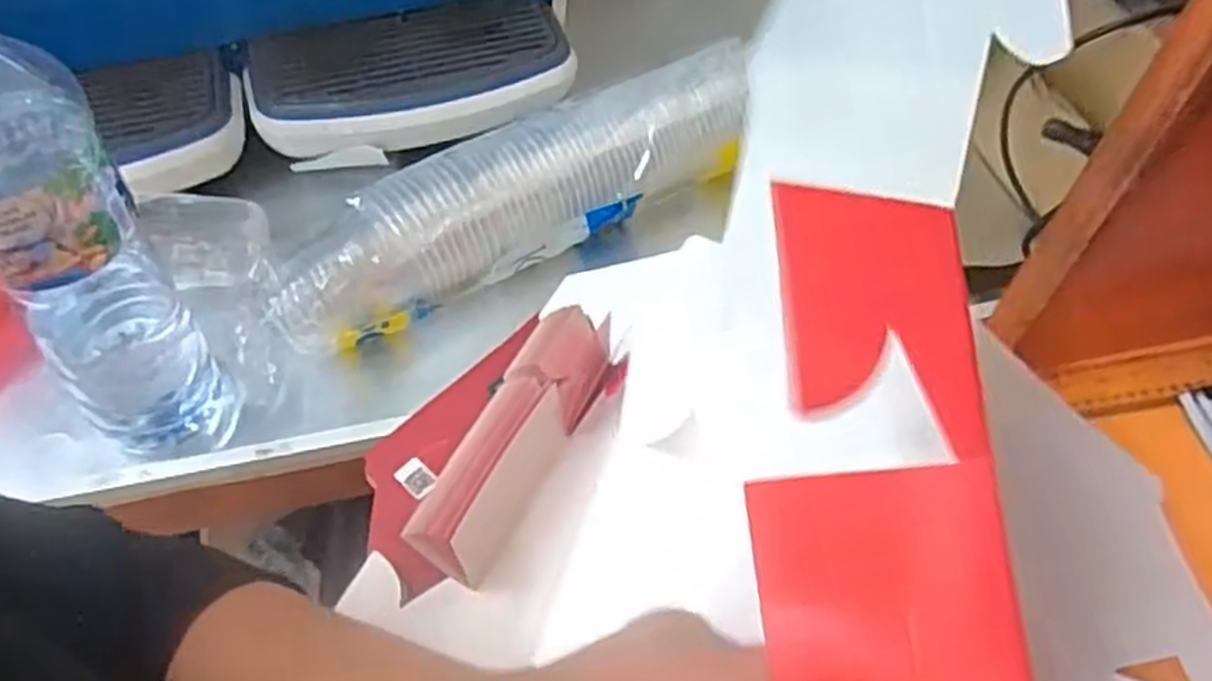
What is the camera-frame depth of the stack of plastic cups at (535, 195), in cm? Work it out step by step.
Edge pixels: (269, 302), (747, 97)
Real size across the view ≈ 38.7 cm
Apparent size = sqrt((747 - 269)^2 + (302 - 97)^2) = 520 px
Focal length ≈ 930 px
Distance = focal length * real size / apparent size = 930 * 38.7 / 520 = 69.2 cm
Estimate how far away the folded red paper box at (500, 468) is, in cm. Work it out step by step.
Edge pixels: (593, 322), (401, 601)
Real size across the view ≈ 20.4 cm
Apparent size = sqrt((593 - 401)^2 + (601 - 322)^2) = 339 px
Distance = focal length * real size / apparent size = 930 * 20.4 / 339 = 56.0 cm
